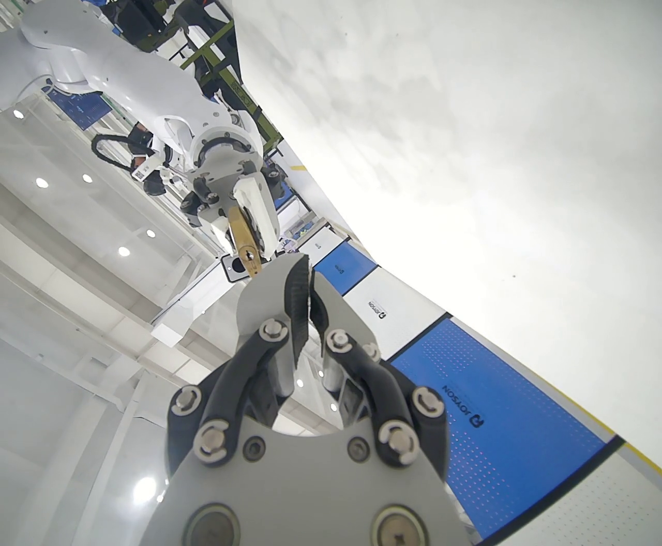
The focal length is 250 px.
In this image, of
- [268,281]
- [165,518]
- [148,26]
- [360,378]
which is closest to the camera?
[165,518]

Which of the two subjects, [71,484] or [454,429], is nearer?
[454,429]

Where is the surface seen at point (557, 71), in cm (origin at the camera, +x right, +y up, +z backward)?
(9.7, 8.1, -8.6)

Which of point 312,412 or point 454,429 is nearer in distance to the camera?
point 454,429

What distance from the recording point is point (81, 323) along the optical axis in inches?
150.44

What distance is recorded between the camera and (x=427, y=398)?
71 mm

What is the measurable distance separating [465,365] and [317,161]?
2191 mm

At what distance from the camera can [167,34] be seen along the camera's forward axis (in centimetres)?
240.3

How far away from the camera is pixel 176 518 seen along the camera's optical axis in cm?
4.5

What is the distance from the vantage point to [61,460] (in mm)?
2963

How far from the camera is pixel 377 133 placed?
244 mm

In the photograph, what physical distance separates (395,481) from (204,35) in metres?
2.70

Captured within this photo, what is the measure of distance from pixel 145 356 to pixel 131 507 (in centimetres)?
230.5

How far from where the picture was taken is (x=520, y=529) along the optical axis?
1.17m

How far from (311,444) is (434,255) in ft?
1.11

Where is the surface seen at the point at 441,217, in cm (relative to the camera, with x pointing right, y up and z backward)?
(13.5, 6.1, -25.7)

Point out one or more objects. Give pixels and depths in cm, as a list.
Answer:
- blue panel (495,445): 152.6 cm

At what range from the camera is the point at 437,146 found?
7.26 inches
